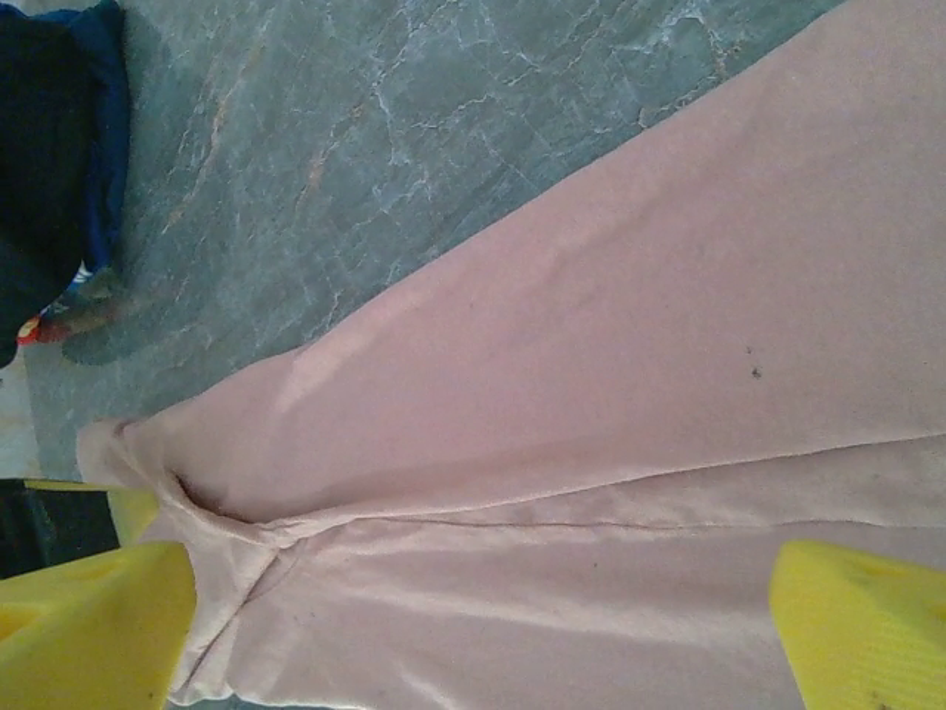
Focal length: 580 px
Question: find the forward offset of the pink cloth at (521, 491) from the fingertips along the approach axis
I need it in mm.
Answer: Around 133 mm.

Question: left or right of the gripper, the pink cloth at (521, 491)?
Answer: Right.

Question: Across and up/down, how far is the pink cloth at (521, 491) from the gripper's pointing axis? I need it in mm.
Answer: 18 mm right and 95 mm down.

